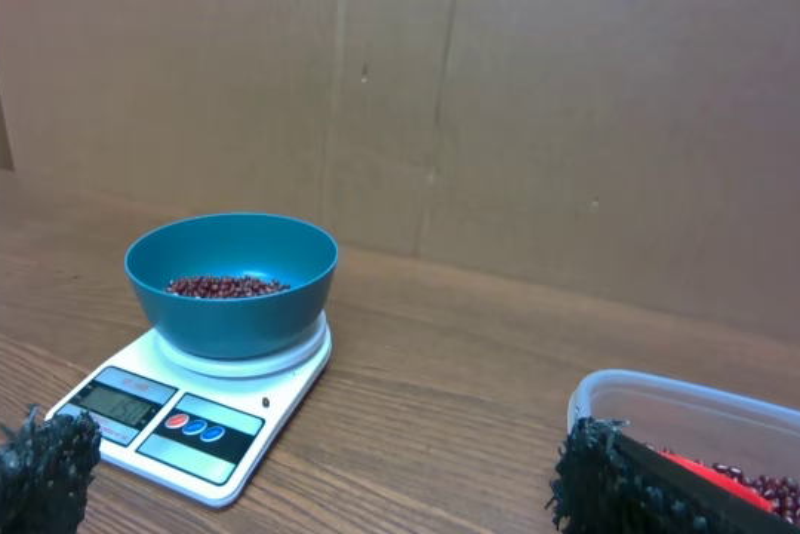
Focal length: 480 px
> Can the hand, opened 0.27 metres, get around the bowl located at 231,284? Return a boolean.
true
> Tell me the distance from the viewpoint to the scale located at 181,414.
roughly 33.2 centimetres
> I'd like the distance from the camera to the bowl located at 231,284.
roughly 43.4 centimetres
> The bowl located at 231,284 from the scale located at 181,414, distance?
roughly 13.4 centimetres
